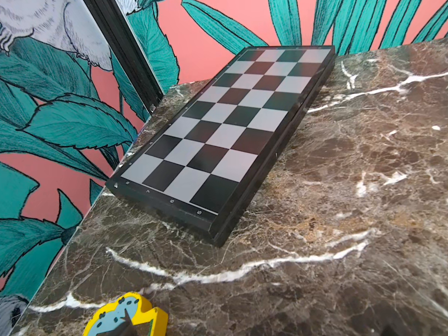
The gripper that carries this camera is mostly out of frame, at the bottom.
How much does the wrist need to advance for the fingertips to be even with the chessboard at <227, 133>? 187 mm
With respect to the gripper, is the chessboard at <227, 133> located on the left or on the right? left
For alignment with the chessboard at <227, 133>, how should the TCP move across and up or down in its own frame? 31 mm to the left and 24 mm up
